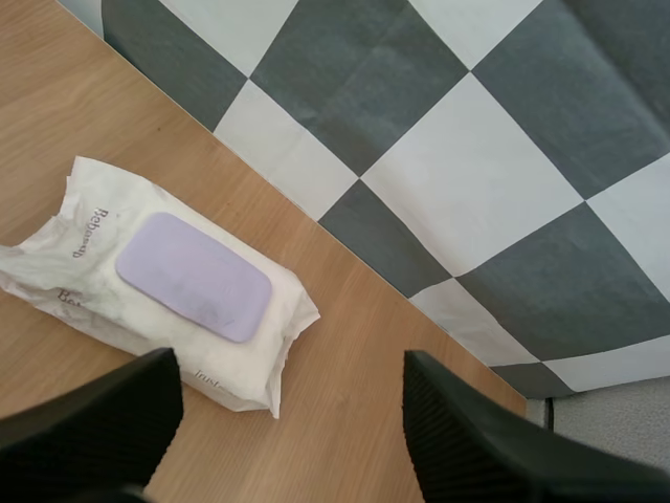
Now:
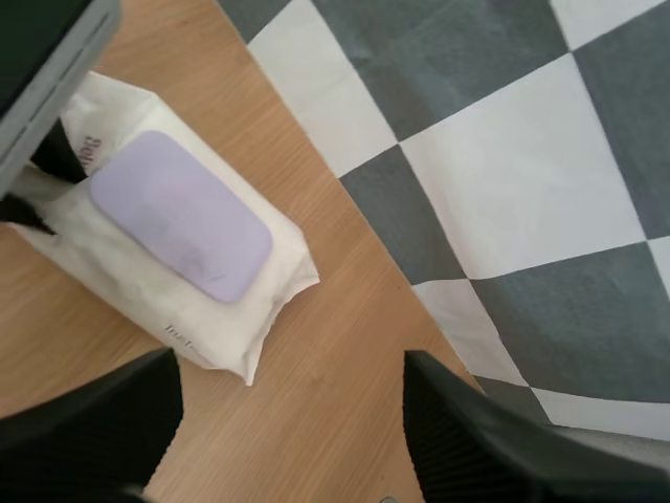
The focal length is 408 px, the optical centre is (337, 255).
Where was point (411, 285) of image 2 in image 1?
[408, 298]
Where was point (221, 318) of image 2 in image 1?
[243, 355]
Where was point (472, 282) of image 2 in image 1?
[458, 279]
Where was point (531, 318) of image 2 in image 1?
[517, 296]
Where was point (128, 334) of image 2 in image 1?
hidden
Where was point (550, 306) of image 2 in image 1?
[529, 280]
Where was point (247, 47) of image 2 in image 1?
[213, 134]
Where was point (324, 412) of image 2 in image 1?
[357, 430]
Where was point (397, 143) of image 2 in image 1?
[358, 178]
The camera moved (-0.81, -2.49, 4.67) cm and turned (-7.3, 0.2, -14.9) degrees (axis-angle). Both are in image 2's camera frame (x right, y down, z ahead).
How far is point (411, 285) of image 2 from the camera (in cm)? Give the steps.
In image 1: (408, 298)
Lens distortion: small
With the camera's turn undone = (408, 298) rotated by (7.3, -0.2, 14.9) degrees = (399, 263)
Disparity in y = 263 − 285 = -22 px
Pixels from centre = 263 − 255 = 8 px
Depth = (focal length × move down − pixels from centre × move ahead) ÷ disparity = (408 × (-2.49) − 8 × 4.67) ÷ (-22) = (-1015.92 − 37.36) ÷ (-22) = -1053.28 ÷ (-22) = 47.9 cm
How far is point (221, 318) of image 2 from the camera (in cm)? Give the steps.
In image 1: (243, 355)
Lens distortion: small
With the camera's turn undone = (243, 355) rotated by (7.3, -0.2, 14.9) degrees = (228, 275)
Disparity in y = 275 − 318 = -43 px
Pixels from centre = 275 − 255 = 20 px
Depth = (focal length × move down − pixels from centre × move ahead) ÷ disparity = (408 × (-2.49) − 20 × 4.67) ÷ (-43) = (-1015.92 − 93.4) ÷ (-43) = -1109.32 ÷ (-43) = 25.8 cm
